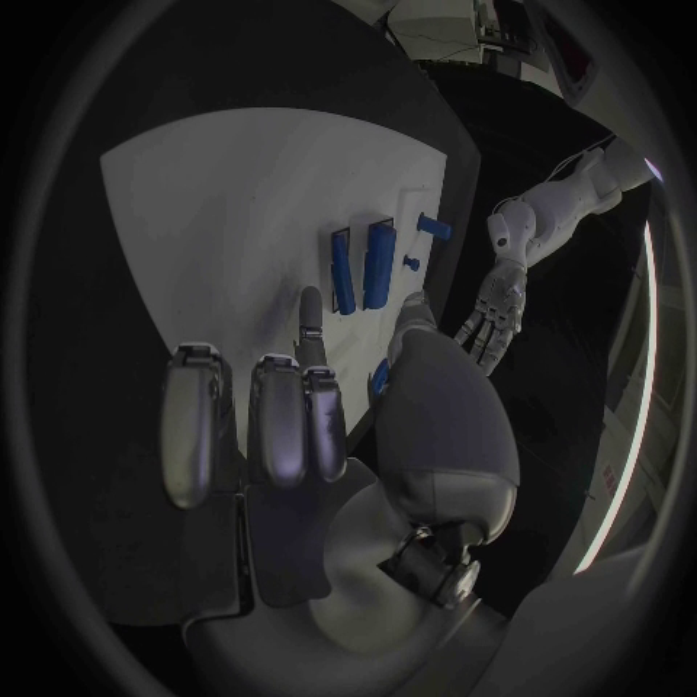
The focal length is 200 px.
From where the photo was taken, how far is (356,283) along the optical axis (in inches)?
6.73

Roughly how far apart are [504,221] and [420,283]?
0.681ft

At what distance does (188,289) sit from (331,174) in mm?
111

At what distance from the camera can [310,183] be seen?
4.35 inches

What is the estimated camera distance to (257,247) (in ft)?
0.34

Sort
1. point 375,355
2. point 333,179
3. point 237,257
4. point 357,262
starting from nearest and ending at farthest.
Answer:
point 237,257 → point 333,179 → point 357,262 → point 375,355

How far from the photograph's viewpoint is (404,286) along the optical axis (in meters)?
0.28

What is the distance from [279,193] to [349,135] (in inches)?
2.74

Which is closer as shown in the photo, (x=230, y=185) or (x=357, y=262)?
(x=230, y=185)

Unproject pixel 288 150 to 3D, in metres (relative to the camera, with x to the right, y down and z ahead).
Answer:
(-0.033, -0.093, 0.090)

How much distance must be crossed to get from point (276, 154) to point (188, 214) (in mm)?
55

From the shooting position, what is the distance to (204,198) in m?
0.07

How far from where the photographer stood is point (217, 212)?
0.254 feet

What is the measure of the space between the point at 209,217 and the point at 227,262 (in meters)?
0.02

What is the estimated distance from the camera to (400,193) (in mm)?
187

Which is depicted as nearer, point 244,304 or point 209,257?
point 209,257

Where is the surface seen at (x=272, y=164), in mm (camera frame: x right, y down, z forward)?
(-41, -83, 87)

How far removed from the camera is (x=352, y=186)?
0.449 feet

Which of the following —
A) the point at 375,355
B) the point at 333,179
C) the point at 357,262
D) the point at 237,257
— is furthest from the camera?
the point at 375,355

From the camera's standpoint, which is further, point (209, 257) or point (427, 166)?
point (427, 166)

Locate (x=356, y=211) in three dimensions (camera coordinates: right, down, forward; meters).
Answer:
(0.011, -0.094, 0.152)

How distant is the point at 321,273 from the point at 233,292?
73 mm

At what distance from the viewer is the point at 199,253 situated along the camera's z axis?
79 millimetres
